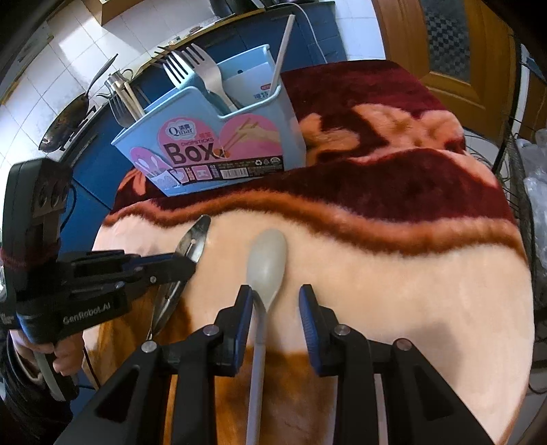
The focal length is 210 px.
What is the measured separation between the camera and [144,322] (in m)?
0.161

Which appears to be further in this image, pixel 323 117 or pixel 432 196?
pixel 323 117

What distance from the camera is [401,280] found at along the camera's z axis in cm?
10.4

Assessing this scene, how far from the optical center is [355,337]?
73mm

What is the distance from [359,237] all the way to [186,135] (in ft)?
0.520

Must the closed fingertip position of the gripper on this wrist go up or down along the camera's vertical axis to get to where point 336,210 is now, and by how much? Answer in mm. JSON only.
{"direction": "up", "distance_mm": 56}

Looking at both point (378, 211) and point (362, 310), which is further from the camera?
point (378, 211)

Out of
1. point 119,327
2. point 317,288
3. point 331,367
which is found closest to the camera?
point 331,367

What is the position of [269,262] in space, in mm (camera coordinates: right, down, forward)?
(-3, 16, 135)

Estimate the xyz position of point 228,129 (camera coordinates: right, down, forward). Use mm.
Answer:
(-36, -85, 148)

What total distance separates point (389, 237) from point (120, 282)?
172 mm

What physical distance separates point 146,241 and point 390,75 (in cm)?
42.3

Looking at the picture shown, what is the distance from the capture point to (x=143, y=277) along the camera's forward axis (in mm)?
125

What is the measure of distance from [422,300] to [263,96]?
20.9 centimetres

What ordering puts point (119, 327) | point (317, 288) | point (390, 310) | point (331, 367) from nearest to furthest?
point (331, 367) → point (390, 310) → point (317, 288) → point (119, 327)

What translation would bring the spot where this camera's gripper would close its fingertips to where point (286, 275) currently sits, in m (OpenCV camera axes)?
(0.007, -0.012, 0.005)

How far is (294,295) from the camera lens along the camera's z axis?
126 mm

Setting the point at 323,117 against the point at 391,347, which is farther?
the point at 323,117

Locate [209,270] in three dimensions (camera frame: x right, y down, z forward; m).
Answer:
(-0.052, 0.026, 0.160)

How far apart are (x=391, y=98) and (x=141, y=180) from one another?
1.365 ft

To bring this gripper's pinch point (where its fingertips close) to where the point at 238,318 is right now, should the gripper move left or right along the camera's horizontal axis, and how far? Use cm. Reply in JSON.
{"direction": "left", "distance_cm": 1.8}

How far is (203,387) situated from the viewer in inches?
1.98

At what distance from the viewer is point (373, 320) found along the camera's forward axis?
101mm

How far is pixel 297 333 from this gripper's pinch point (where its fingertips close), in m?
0.028

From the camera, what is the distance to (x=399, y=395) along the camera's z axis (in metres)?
0.045

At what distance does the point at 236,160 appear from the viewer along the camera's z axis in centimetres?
17.7
